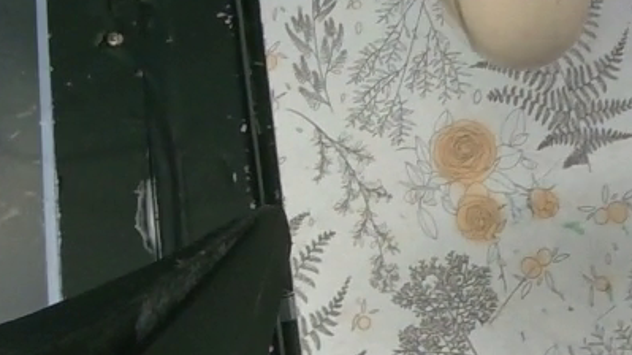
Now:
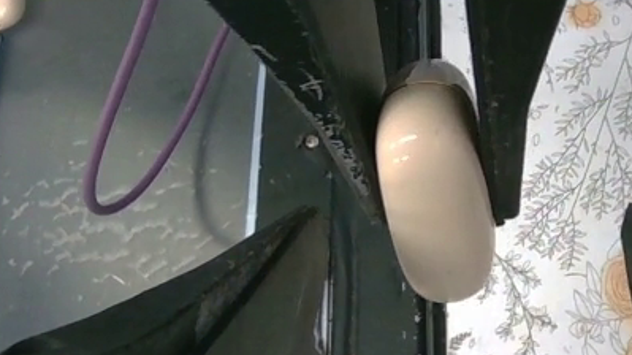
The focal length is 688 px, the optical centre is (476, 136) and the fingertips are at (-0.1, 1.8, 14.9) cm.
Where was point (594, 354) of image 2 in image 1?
[428, 216]
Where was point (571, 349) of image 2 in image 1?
[406, 214]
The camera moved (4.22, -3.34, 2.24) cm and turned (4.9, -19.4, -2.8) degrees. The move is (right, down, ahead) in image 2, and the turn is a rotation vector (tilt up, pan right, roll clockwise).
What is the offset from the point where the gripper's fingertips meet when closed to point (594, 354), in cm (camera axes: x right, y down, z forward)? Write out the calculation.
Match in image 1: (428, 216)
Lens distortion: small
With the camera's turn undone = (428, 216) rotated by (-4.9, 19.4, 2.8) degrees = (661, 284)
Disparity in y = 284 - 354 = -70 px
Pixels from centre = 284 - 136 = 148 px
Depth = (focal length * move down - pixels from centre * move ahead) / disparity = (688 * (-3.34) - 148 * 2.24) / (-70) = (-2297.92 - 331.52) / (-70) = -2629.44 / (-70) = 37.6 cm
Right of the camera = (x - centre x) * depth / focal length = (594 - 476) * 37.6 / 688 = 6.4 cm
Down from the camera = (y - centre y) * depth / focal length = (354 - 136) * 37.6 / 688 = 11.9 cm
Offset = (right, down, depth) - fingertips = (6.4, 11.9, 37.6) - (-0.1, 1.8, 14.9) = (6.5, 10.1, 22.7) cm
Is that point where the fingertips would close? no
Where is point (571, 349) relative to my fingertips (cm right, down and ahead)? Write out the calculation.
Match in image 1: (406, 214)
Lens distortion: small
With the camera's turn undone = (406, 214) rotated by (-4.9, 19.4, 2.8) degrees = (638, 280)
Disparity in y = 280 - 349 = -69 px
Pixels from centre = 280 - 136 = 144 px
Depth = (focal length * move down - pixels from centre * move ahead) / disparity = (688 * (-3.34) - 144 * 2.24) / (-69) = (-2297.92 - 322.56) / (-69) = -2620.48 / (-69) = 38.0 cm
Right of the camera = (x - centre x) * depth / focal length = (571 - 476) * 38.0 / 688 = 5.2 cm
Down from the camera = (y - centre y) * depth / focal length = (349 - 136) * 38.0 / 688 = 11.8 cm
Offset = (right, down, depth) - fingertips = (5.2, 11.8, 38.0) - (-0.1, 1.8, 14.9) = (5.3, 10.0, 23.1) cm
Is that point where the fingertips would close? no
